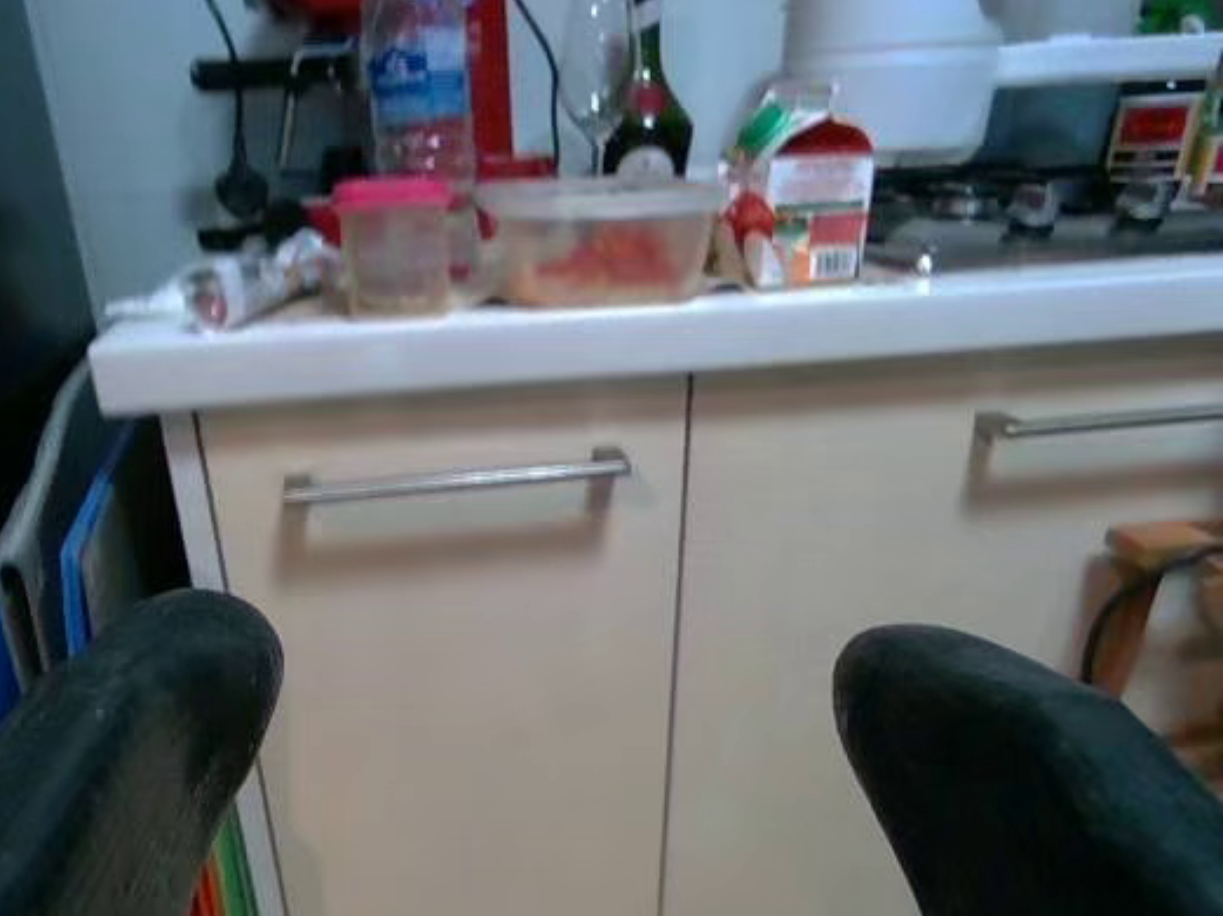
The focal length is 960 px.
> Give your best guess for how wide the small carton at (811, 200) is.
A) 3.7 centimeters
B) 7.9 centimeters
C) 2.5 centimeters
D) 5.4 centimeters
B) 7.9 centimeters
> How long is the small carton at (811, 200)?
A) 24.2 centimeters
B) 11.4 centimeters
B) 11.4 centimeters
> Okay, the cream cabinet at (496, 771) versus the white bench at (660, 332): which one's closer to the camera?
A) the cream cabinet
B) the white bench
B) the white bench
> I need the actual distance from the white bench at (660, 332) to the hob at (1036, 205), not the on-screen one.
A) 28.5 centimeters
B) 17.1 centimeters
A) 28.5 centimeters
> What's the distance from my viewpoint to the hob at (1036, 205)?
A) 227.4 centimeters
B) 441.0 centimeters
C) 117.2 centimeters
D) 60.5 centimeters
D) 60.5 centimeters
